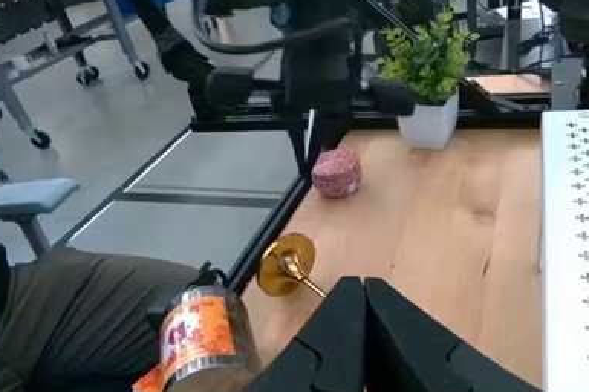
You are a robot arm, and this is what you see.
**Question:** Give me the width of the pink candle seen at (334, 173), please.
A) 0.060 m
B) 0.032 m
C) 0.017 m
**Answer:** A

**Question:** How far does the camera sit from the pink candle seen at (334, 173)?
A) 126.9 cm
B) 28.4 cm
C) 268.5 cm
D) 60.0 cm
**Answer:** D

